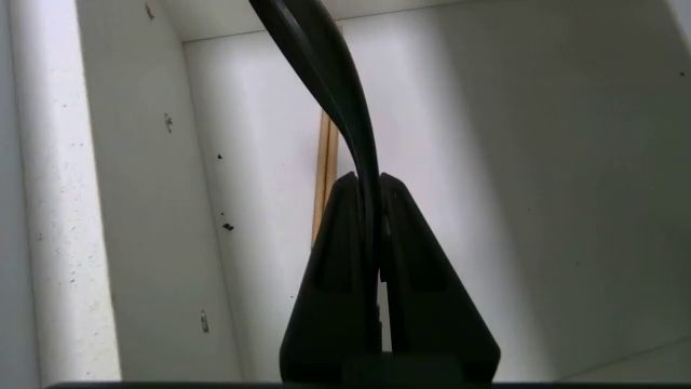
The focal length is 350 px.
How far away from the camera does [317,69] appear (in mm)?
97

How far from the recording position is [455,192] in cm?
24.2

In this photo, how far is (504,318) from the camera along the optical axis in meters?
0.23

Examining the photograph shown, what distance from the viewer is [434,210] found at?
23.8cm

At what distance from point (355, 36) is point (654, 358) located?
296 millimetres

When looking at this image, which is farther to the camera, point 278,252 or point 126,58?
point 278,252

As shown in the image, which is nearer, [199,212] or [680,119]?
[199,212]

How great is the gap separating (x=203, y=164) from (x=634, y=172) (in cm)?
30.4

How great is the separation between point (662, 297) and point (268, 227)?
0.885 ft

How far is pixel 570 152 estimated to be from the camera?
0.25m

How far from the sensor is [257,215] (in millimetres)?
231

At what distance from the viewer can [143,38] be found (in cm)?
17.0

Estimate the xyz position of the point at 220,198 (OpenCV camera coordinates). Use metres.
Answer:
(-0.080, 0.002, 0.232)

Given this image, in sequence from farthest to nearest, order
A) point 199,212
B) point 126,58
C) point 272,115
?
point 272,115 > point 199,212 > point 126,58

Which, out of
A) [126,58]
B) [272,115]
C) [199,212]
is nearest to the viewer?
[126,58]

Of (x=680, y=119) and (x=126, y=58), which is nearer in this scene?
(x=126, y=58)

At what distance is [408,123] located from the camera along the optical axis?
249 millimetres

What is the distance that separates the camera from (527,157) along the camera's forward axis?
250 millimetres

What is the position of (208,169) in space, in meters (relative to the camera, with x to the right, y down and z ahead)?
(-0.089, -0.017, 0.234)

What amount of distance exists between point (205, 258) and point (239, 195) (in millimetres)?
53

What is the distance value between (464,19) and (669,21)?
15.4cm

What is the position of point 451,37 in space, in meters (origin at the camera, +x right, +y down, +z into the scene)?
(0.082, -0.119, 0.263)
